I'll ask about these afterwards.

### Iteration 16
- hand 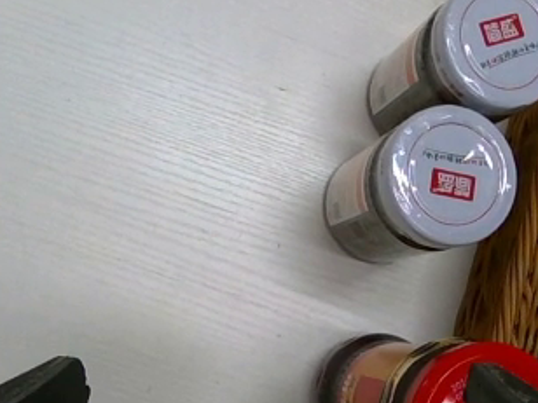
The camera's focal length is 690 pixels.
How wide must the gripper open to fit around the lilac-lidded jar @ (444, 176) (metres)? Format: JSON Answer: {"answer_m": 0.055}
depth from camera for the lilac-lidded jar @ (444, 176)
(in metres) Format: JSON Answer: {"answer_m": 0.291}

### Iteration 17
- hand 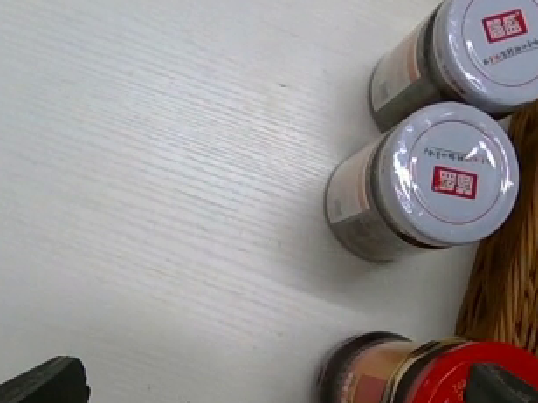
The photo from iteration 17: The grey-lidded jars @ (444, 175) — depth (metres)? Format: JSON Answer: {"answer_m": 0.289}
